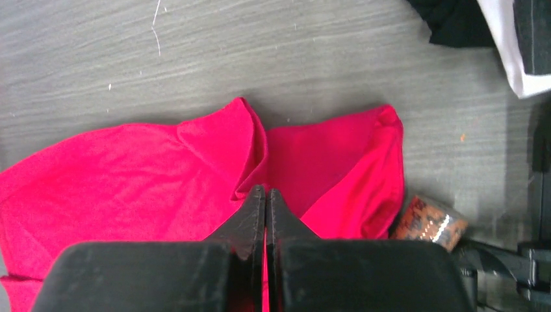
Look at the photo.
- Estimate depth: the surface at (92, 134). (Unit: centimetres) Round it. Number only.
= 33
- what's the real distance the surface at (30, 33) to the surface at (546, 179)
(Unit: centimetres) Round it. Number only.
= 54
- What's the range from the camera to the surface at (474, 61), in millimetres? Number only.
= 203
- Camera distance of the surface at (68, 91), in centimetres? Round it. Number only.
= 34
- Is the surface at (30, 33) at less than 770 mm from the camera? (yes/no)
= yes
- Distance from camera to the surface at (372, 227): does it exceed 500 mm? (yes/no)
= no
